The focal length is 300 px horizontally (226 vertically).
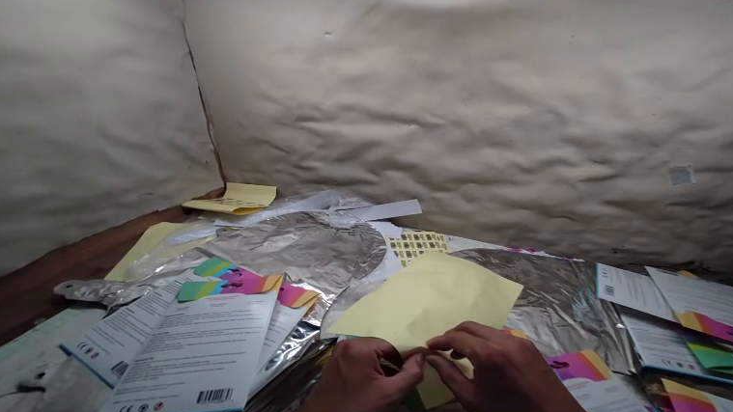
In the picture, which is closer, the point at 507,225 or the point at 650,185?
the point at 650,185

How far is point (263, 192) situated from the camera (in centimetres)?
73.1

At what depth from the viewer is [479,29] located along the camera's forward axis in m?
0.391

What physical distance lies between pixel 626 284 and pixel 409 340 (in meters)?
0.442

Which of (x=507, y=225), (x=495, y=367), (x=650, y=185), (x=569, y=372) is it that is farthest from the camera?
(x=507, y=225)

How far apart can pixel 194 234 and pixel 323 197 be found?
0.255 meters

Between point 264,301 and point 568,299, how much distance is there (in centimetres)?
48.7

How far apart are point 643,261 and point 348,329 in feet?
1.989

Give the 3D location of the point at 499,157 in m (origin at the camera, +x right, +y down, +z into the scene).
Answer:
(0.230, -0.111, 0.500)

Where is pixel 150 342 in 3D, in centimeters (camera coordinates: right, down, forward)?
(-25.0, 21.1, 38.2)

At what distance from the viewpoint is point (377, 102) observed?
51.2cm

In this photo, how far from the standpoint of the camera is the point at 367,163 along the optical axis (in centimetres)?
59.8

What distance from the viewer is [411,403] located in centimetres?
30.4

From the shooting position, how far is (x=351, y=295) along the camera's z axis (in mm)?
461

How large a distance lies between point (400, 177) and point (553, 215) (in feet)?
0.996

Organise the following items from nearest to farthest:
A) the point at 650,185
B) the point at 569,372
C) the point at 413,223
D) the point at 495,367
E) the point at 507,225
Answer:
the point at 495,367
the point at 569,372
the point at 650,185
the point at 507,225
the point at 413,223

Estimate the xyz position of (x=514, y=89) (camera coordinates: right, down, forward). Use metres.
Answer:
(0.220, -0.230, 0.427)

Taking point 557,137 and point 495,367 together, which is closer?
point 495,367

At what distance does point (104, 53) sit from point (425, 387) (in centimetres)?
67.4

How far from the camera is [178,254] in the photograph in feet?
1.809

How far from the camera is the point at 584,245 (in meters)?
0.558

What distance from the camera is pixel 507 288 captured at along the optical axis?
0.491m

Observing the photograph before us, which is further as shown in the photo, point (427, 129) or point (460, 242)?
point (460, 242)
